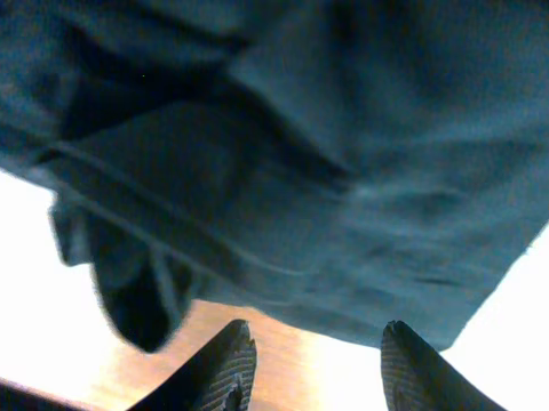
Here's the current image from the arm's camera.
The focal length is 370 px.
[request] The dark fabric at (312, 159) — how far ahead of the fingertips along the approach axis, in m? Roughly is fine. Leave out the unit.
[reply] 0.03
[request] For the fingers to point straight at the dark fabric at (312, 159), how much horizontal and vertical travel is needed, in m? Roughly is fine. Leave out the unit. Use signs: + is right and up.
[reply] [0.00, 0.04]
